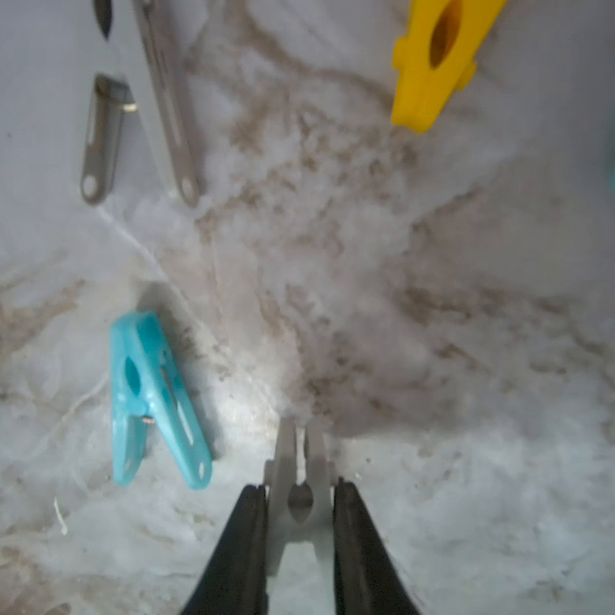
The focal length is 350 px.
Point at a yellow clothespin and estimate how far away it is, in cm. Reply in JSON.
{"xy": [449, 26], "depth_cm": 6.9}
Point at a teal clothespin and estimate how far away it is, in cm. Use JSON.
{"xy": [152, 400], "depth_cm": 10.0}
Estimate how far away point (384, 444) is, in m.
0.109
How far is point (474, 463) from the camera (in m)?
0.106
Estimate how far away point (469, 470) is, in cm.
10.7
